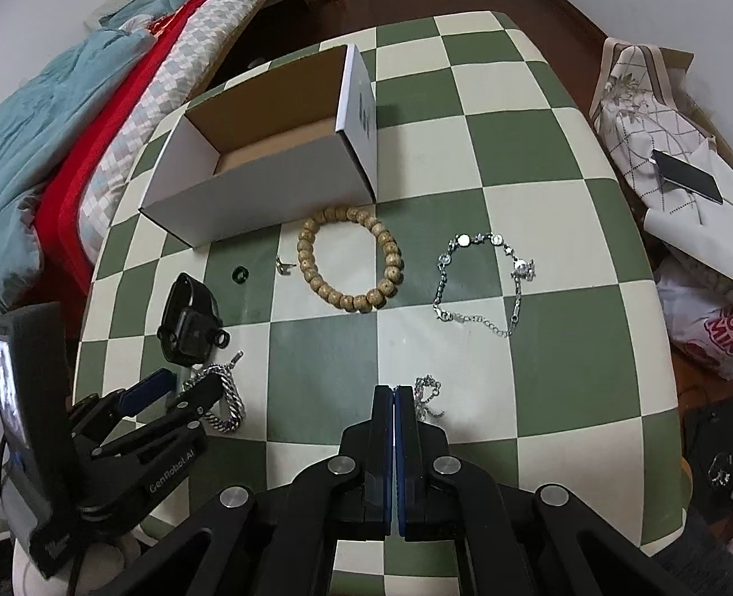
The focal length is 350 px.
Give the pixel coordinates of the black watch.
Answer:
[191, 325]

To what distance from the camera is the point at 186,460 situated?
0.474ft

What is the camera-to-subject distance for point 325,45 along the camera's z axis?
1.178 feet

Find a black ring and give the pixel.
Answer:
[240,274]

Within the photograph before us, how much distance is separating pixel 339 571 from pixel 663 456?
0.200m

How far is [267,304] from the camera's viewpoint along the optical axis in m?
0.236

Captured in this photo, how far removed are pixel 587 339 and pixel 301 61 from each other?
0.289 metres

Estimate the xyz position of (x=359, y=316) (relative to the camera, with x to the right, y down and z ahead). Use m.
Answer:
(-0.004, 0.011, 0.210)

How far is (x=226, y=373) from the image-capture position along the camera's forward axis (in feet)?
0.745

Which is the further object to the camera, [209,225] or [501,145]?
[209,225]

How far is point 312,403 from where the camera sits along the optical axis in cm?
20.1

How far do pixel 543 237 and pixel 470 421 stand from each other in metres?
0.119

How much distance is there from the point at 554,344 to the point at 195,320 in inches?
9.13

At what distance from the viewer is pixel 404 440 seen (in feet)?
0.288

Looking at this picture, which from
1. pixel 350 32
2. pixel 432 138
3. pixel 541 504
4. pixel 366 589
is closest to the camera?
pixel 541 504

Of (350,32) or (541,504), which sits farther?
(350,32)

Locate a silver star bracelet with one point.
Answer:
(516, 269)

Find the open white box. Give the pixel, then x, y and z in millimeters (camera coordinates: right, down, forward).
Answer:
(261, 179), at (-69, -77, 209)

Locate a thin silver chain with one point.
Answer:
[426, 397]

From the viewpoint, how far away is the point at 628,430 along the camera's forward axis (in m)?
0.137

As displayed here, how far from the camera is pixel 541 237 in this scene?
0.626ft

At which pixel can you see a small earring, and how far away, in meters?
(283, 266), 0.242 meters

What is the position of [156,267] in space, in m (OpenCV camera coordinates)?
(-0.209, -0.031, 0.298)
